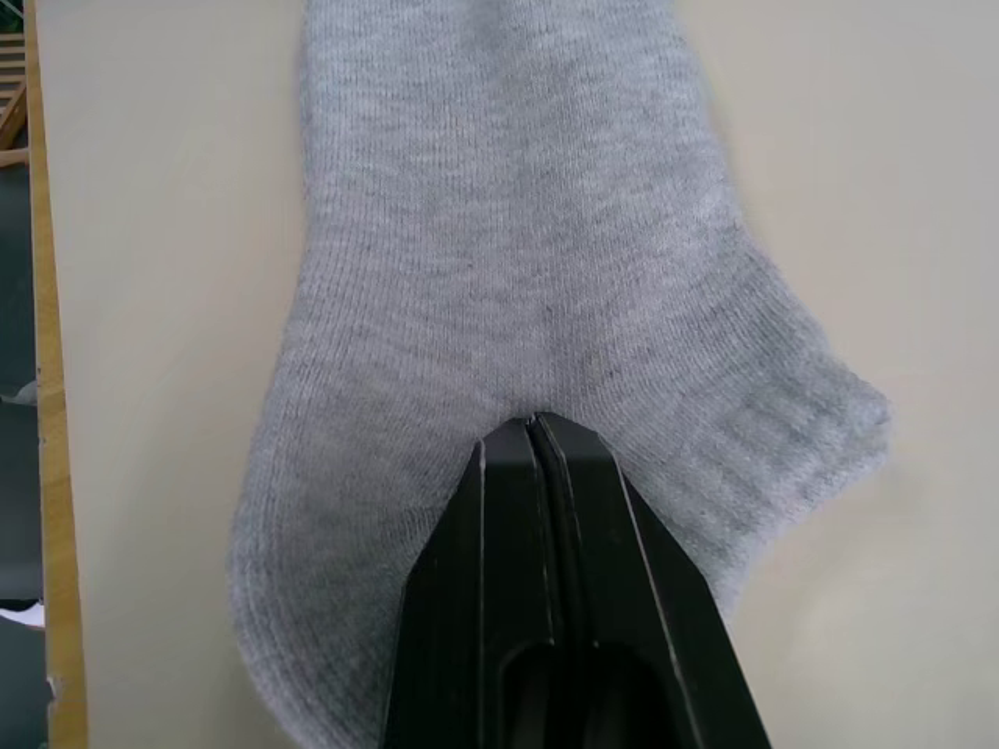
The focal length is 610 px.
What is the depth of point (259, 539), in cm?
7.4
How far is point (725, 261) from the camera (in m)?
0.099
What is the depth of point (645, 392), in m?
0.095
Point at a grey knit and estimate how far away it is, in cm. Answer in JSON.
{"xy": [533, 245], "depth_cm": 10.5}
